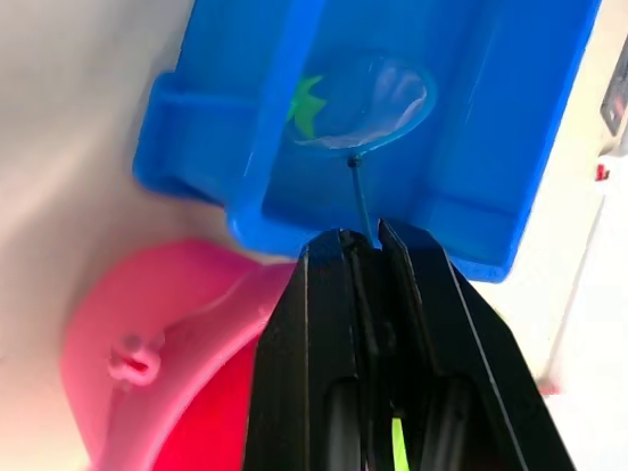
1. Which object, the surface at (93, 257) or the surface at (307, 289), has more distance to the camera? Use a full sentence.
Looking at the surface at (93, 257) and the surface at (307, 289), the one further back is the surface at (93, 257).
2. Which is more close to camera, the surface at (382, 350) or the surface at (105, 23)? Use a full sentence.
Between the surface at (382, 350) and the surface at (105, 23), the one more in the foreground is the surface at (382, 350).
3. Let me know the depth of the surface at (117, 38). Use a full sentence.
The range from the camera to the surface at (117, 38) is 141 millimeters.
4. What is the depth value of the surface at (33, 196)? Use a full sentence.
From where the picture was taken, the surface at (33, 196) is about 140 millimeters away.
